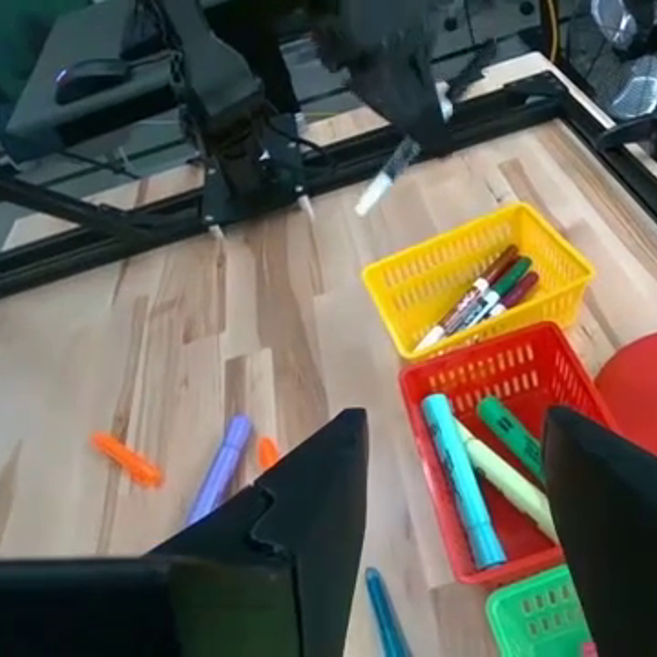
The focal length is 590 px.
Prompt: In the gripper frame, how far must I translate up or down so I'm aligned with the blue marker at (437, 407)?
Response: down 5.3 inches

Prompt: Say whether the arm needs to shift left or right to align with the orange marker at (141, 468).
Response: left

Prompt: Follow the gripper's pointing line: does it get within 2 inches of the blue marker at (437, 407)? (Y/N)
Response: N

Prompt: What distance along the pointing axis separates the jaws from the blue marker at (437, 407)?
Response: 10.1 inches

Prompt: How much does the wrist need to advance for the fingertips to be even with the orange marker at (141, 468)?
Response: 11.6 inches

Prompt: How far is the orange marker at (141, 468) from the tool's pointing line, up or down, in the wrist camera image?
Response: down 8.2 inches

